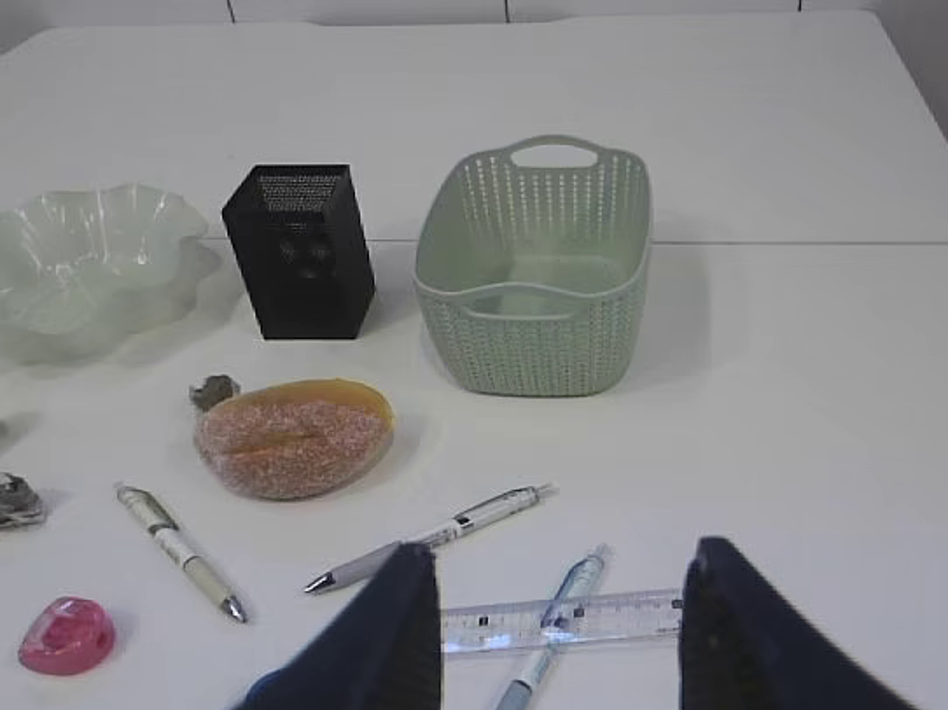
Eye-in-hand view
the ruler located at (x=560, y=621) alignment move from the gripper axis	1 centimetre right and 22 centimetres down
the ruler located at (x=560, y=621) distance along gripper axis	25 centimetres
